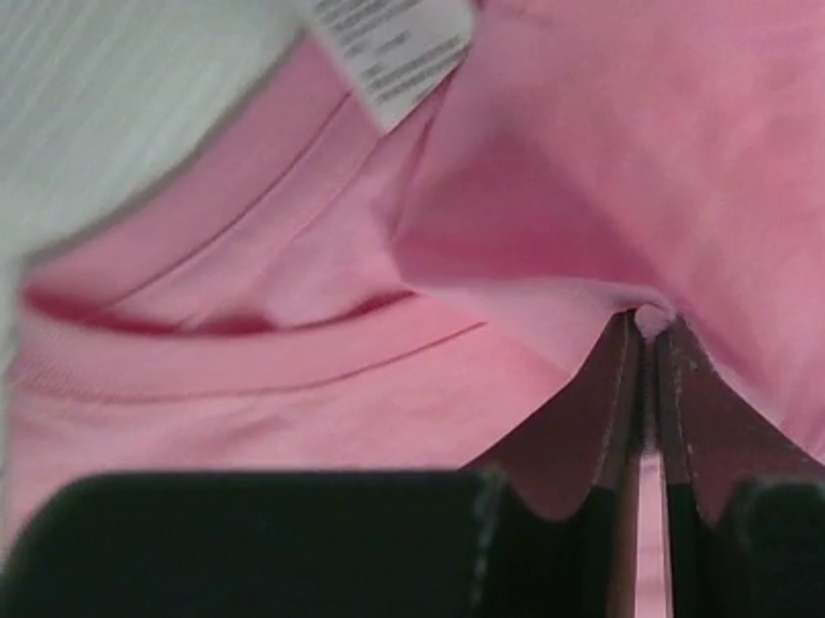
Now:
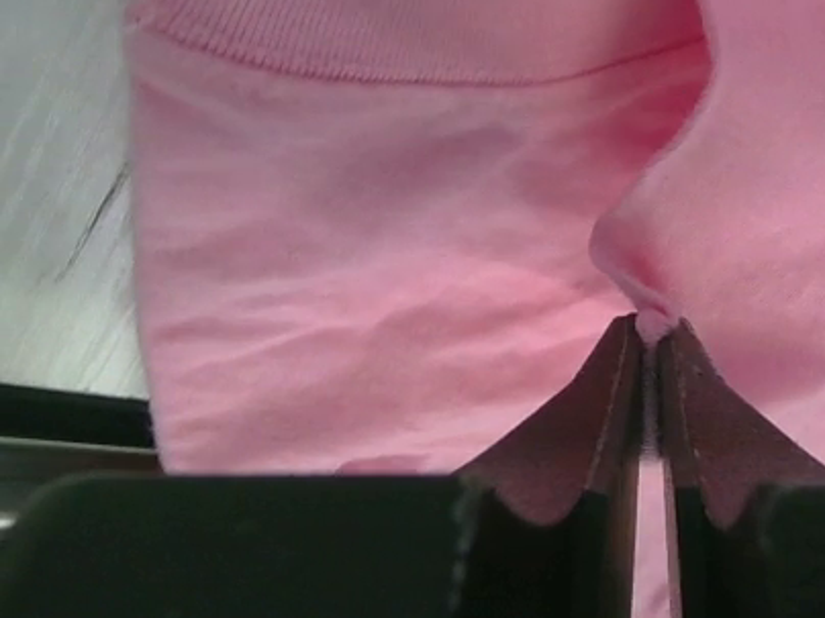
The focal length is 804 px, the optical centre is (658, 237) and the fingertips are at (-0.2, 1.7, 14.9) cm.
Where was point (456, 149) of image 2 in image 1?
[248, 435]
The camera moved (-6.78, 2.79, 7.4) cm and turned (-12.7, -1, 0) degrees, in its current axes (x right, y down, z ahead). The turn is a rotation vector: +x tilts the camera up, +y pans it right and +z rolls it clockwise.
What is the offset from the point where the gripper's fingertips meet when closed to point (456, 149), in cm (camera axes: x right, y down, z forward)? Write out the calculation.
In image 1: (248, 435)
Lens distortion: small
With the camera's turn undone = (248, 435) rotated by (12.7, 1, 0) degrees = (277, 252)
Shift in x = 277 - 456 = -179 px
Pixels from centre = 277 - 658 = -381 px
Depth = (focal length * move right - pixels from centre * move ahead) / shift = (804 * (-6.78) - (-381) * 7.4) / (-179) = (-5451.12 - (-2819.4)) / (-179) = -2631.72 / (-179) = 14.7 cm
Right of the camera = (x - centre x) * depth / focal length = (456 - 658) * 14.7 / 804 = -3.7 cm
Down from the camera = (y - centre y) * depth / focal length = (149 - 237) * 14.7 / 804 = -1.6 cm
Offset = (right, down, depth) - fingertips = (-3.7, -1.6, 14.7) - (-0.2, 1.7, 14.9) = (-3.5, -3.3, -0.2) cm
Between the fingers? no
